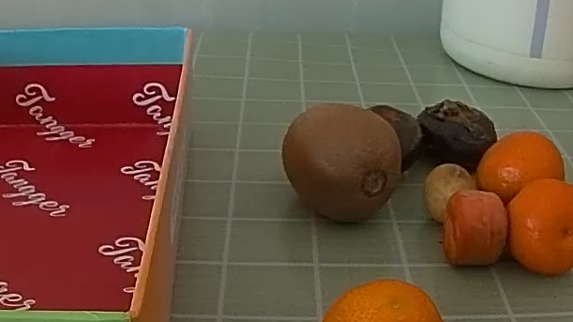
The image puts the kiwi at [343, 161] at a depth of 29.3 cm.
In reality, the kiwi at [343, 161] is 5.1 cm wide.
